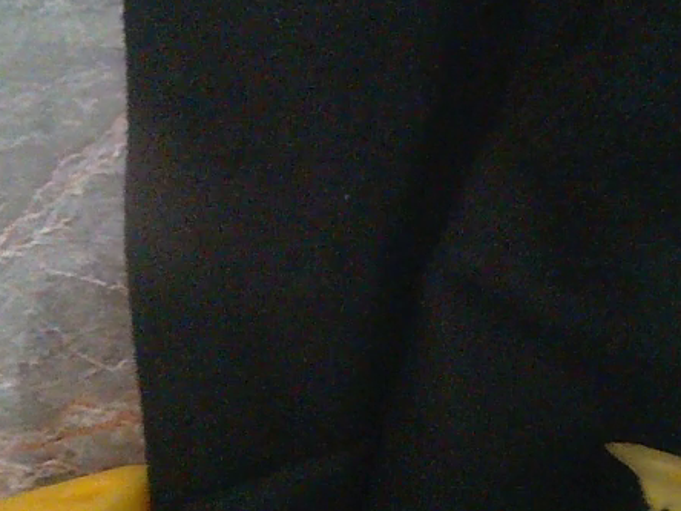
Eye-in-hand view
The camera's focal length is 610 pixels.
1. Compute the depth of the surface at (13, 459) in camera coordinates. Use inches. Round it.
About 4 in.
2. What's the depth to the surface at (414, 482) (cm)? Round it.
That's 10 cm.
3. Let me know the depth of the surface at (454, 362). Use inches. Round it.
It's roughly 4 in from the lens.
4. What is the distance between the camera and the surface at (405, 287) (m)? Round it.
It's about 0.09 m away.
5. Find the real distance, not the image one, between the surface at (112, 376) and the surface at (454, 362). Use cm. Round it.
roughly 5 cm
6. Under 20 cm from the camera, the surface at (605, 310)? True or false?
True
